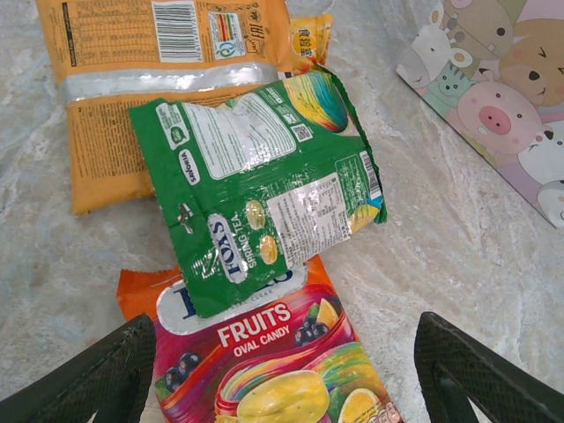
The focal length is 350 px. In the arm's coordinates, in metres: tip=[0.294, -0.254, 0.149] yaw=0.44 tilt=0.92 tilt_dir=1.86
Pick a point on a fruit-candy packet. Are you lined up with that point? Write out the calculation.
Fruit-candy packet: at (280, 357)
Where the gripper would land, going straight down: (248, 352)
Gap right in the image ≈ 0.018 m
Gap up in the image ≈ -0.002 m
Image right, in the arm's axes = (cos(yaw), sin(yaw)) = (cos(0.44), sin(0.44)) = (0.905, 0.426)
Image up, in the arm's axes = (-sin(yaw), cos(yaw)) = (-0.426, 0.905)
Move = gap right × image right + gap up × image up = 0.018 × (0.905, 0.426) + (-0.002) × (-0.426, 0.905) = (0.017, 0.006) m
Goal = tip + move = (0.294, -0.254) + (0.017, 0.006) = (0.311, -0.248) m
Distance to move = √(0.017² + 0.006²) = 0.018 m
Lined up (within 0.02 m)? 0.018 < 0.02, so yes
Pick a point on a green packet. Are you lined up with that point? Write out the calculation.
Green packet: at (265, 178)
Where the gripper would land, going straight down: (248, 352)
Gap right in the image ≈ 0.005 m
Gap up in the image ≈ 0.099 m
Image right, in the arm's axes = (cos(yaw), sin(yaw)) = (cos(0.44), sin(0.44)) = (0.905, 0.426)
Image up, in the arm's axes = (-sin(yaw), cos(yaw)) = (-0.426, 0.905)
Move = gap right × image right + gap up × image up = 0.005 × (0.905, 0.426) + 0.099 × (-0.426, 0.905) = (-0.038, 0.092) m
Goal = tip + move = (0.294, -0.254) + (-0.038, 0.092) = (0.256, -0.162) m
Distance to move = √((-0.038)² + 0.092²) = 0.100 m
Lined up (within 0.02 m)? 0.100 ≥ 0.02, so no
